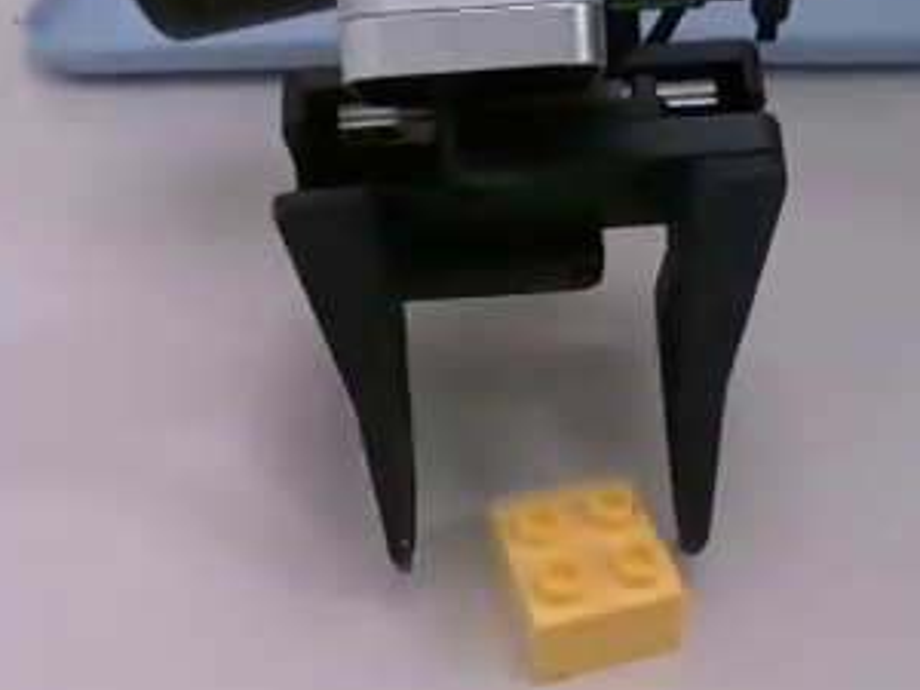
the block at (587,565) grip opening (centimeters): 3
